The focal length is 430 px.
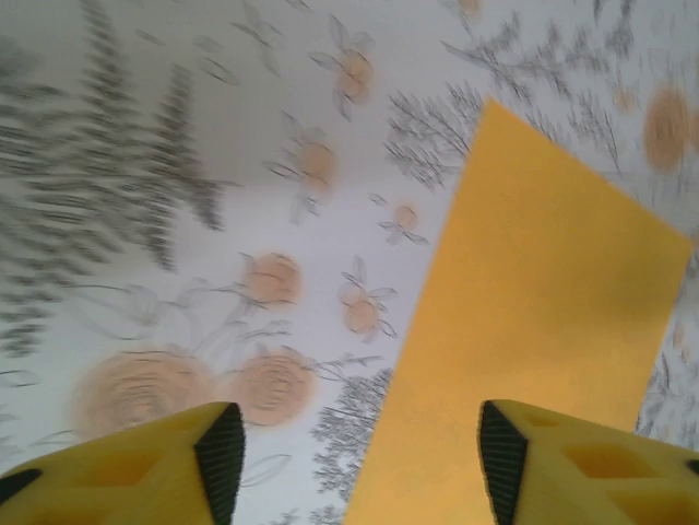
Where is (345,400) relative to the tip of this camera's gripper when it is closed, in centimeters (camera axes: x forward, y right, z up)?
(7.3, -0.5, -2.0)

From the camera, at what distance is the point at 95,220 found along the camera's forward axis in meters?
0.122

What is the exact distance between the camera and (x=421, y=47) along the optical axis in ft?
0.532

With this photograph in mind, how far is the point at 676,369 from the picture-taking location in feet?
0.909

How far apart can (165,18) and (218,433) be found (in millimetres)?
116

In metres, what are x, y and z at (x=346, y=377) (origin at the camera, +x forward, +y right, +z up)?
(0.166, -0.003, -0.045)

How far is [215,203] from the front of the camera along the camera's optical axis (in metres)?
0.136

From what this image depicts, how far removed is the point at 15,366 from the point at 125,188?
2.29 inches

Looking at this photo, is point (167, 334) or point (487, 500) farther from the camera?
point (487, 500)

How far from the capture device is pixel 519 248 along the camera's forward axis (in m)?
0.199

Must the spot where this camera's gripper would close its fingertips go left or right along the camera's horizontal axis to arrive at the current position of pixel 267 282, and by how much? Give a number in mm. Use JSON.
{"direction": "left", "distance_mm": 32}

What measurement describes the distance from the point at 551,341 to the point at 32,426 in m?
0.216

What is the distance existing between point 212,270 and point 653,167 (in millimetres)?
244

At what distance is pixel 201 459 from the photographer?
7.2 cm

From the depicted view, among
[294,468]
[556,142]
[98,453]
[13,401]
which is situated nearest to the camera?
[98,453]

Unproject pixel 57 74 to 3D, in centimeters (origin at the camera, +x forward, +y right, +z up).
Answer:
(11.4, -8.0, 5.1)

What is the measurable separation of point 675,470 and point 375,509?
0.147 metres

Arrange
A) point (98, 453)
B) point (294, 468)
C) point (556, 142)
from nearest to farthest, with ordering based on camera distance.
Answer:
point (98, 453)
point (294, 468)
point (556, 142)

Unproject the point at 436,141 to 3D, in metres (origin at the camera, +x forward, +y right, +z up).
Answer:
(0.171, 0.033, 0.049)

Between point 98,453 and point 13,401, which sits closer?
point 98,453

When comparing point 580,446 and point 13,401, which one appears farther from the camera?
point 13,401

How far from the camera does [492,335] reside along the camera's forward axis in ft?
0.650

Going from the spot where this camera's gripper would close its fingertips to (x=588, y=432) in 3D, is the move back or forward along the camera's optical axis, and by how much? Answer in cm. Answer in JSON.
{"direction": "back", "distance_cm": 2.2}

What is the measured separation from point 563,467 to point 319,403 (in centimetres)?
11.2

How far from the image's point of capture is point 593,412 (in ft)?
0.795

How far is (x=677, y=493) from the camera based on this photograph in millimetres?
56

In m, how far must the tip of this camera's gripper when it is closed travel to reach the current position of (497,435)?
0.029
